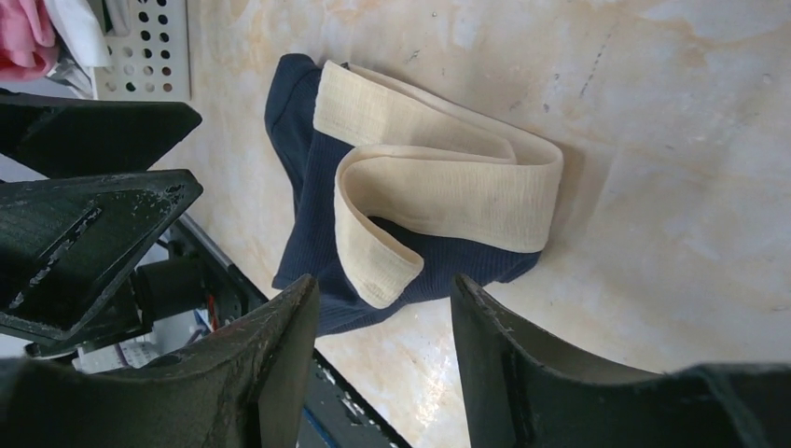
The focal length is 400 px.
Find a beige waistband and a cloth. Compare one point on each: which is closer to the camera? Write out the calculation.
Beige waistband: pixel (443, 172), depth: about 15.8 cm
Cloth: pixel (28, 50), depth: about 31.0 cm
Depths: 15.8 < 31.0
Closer to the camera: beige waistband
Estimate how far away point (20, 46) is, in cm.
30.6
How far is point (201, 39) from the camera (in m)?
0.362
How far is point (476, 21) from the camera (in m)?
0.170
